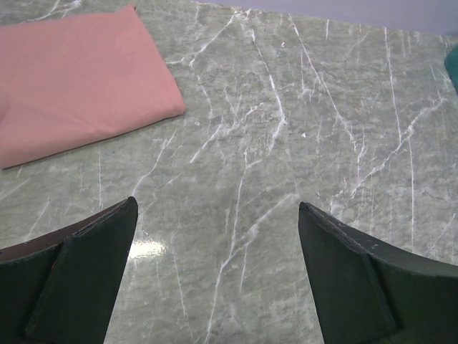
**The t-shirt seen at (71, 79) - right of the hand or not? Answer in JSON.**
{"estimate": false}

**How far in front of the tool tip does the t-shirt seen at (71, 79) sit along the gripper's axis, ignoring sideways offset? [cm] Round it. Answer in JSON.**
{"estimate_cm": 27}

